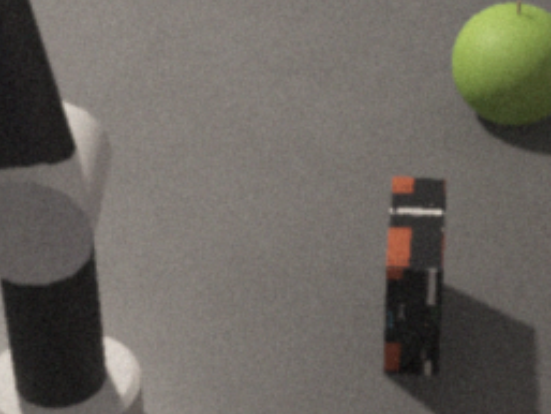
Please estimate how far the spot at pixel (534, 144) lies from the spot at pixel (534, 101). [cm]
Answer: It's about 3.4 centimeters.
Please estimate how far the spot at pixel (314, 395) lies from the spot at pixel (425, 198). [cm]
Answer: It's about 12.1 centimeters.
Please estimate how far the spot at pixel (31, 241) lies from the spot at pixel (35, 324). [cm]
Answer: It's about 5.9 centimeters.
